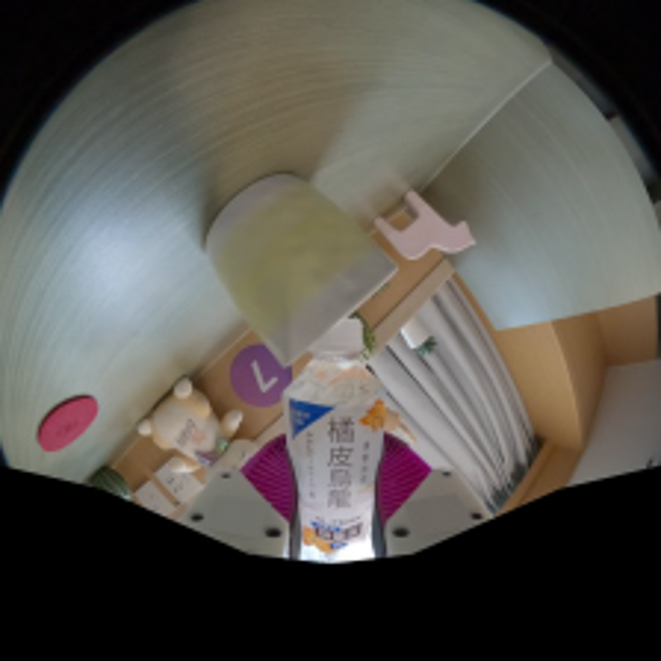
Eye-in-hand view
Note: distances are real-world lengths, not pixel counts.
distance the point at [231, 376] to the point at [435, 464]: 87.0 cm.
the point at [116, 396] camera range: 17.3 cm.
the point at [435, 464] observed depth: 87.6 cm.
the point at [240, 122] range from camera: 7.0 cm.
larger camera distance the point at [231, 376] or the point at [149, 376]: The point at [231, 376].
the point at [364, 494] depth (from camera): 10.6 cm.
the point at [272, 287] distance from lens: 11.6 cm.
